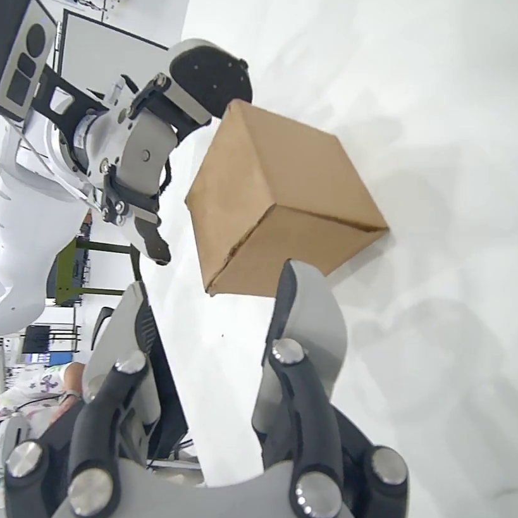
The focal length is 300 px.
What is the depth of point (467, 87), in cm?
13.3
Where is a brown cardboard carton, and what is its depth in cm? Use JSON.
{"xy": [275, 191], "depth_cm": 14.2}
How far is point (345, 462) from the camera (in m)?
0.065
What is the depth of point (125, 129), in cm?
21.8
